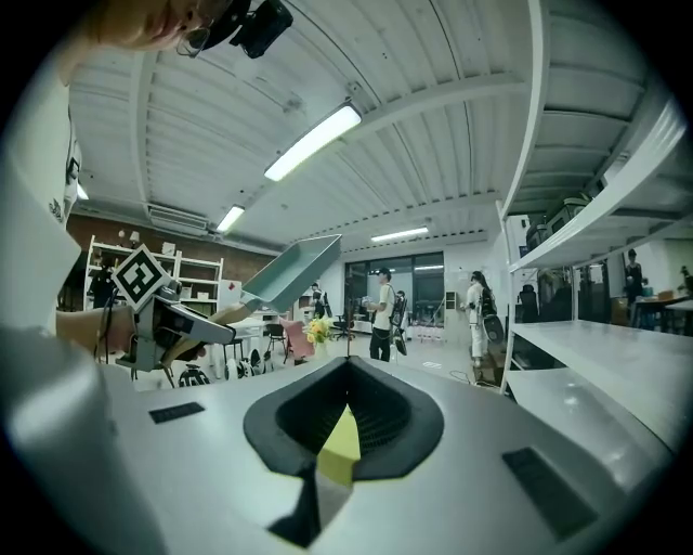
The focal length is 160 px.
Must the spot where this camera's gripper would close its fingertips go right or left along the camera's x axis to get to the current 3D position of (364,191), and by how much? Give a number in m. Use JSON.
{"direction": "right", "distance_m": 0.280}

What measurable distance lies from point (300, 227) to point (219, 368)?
3.278 meters

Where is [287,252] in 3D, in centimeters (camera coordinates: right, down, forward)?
(-15.2, -6.4, 40.0)

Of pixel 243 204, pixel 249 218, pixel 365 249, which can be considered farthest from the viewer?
pixel 365 249

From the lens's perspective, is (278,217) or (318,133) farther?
(278,217)

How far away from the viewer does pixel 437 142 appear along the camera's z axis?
138.9cm

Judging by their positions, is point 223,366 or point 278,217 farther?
point 278,217

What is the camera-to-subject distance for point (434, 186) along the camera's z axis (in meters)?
2.169

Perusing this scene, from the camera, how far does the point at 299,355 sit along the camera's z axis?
231.4 cm

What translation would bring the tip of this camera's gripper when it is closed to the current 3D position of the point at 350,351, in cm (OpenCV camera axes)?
(7.2, 157.4, 328.6)

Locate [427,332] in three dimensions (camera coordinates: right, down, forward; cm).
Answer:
(206.8, 142.5, 388.3)

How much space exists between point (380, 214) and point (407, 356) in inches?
114.45

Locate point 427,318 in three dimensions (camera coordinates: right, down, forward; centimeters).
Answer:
(221.2, 113.4, 420.8)

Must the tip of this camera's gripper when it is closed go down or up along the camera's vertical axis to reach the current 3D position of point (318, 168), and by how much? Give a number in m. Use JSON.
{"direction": "up", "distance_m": 1.513}

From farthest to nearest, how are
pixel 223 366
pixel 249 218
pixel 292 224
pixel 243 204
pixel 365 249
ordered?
1. pixel 365 249
2. pixel 292 224
3. pixel 249 218
4. pixel 243 204
5. pixel 223 366

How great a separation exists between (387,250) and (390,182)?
289.9 centimetres

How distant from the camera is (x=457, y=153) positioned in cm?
146.8

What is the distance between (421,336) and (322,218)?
381.3cm

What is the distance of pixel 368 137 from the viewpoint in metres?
1.445

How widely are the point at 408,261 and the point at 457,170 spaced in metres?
3.174

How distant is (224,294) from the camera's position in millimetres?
3279

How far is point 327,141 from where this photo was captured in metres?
1.151

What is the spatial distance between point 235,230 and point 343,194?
9.865ft

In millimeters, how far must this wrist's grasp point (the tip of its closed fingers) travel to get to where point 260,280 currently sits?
314

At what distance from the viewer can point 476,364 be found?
6.824 ft

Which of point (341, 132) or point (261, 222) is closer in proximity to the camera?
point (341, 132)

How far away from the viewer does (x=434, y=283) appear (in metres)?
4.261
